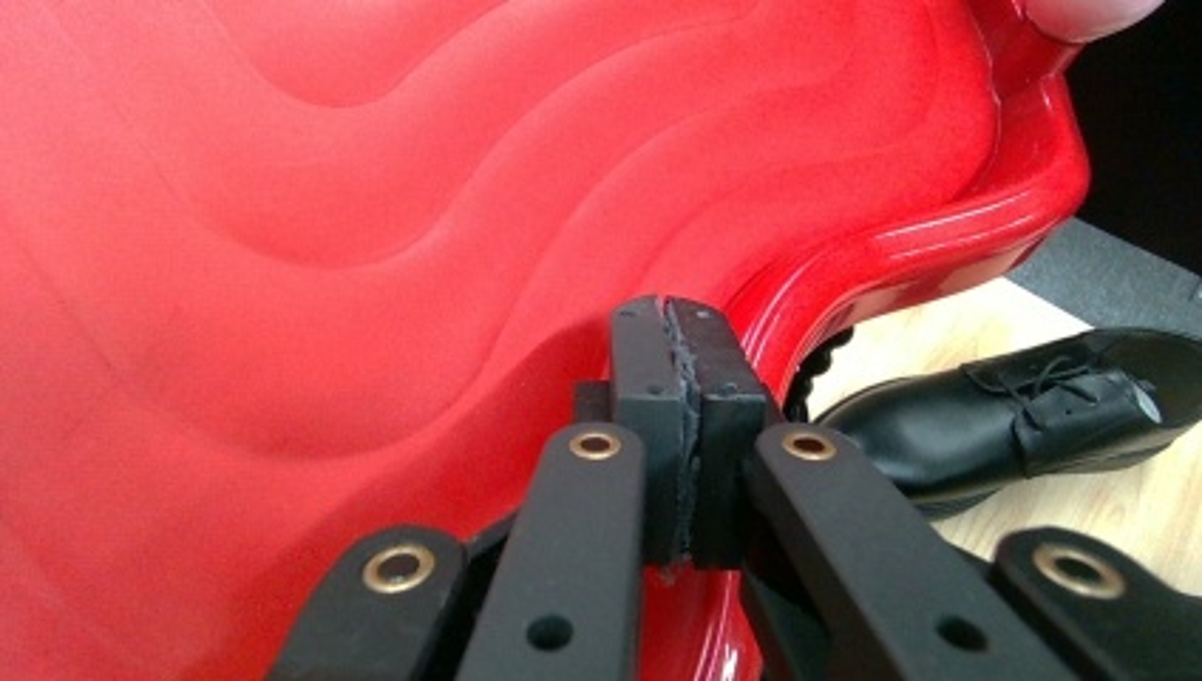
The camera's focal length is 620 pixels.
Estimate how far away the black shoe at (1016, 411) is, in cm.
40.3
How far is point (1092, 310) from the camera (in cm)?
132.5
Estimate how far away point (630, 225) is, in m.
0.146
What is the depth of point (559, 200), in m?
0.141
